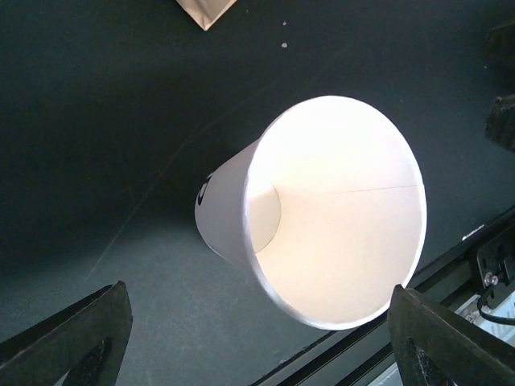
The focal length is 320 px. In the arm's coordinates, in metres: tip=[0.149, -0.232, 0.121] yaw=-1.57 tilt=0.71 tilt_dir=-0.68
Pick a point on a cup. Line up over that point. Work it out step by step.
Cup: pixel (315, 209)
Where the gripper would land: (174, 261)
Offset right in the picture ≈ 0.072 m
Offset up in the picture ≈ 0.032 m
Picture right, in the arm's axes = (cos(yaw), sin(yaw)) = (cos(-1.57), sin(-1.57)) = (0.001, -1.000)
Picture up, in the arm's axes = (-sin(yaw), cos(yaw)) = (1.000, 0.001)
Move = offset right × picture right + offset up × picture up = 0.072 × (0.001, -1.000) + 0.032 × (1.000, 0.001) = (0.032, -0.072) m
New position = tip + move = (0.149, -0.232) + (0.032, -0.072) = (0.181, -0.304) m
Distance to move = √(0.032² + (-0.072)²) = 0.079 m
Lined up before the move (within 0.02 m)? 0.079 ≥ 0.02, so no
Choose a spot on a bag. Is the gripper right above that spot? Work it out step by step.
Bag: pixel (212, 12)
Where the gripper would land: (174, 261)
Offset right in the picture ≈ 0.012 m
Offset up in the picture ≈ 0.153 m
Picture right, in the arm's axes = (cos(yaw), sin(yaw)) = (cos(-1.57), sin(-1.57)) = (0.001, -1.000)
Picture up, in the arm's axes = (-sin(yaw), cos(yaw)) = (1.000, 0.001)
Move = offset right × picture right + offset up × picture up = 0.012 × (0.001, -1.000) + 0.153 × (1.000, 0.001) = (0.153, -0.012) m
New position = tip + move = (0.149, -0.232) + (0.153, -0.012) = (0.302, -0.244) m
Distance to move = √(0.153² + (-0.012)²) = 0.153 m
Lined up (within 0.02 m)? 0.153 ≥ 0.02, so no
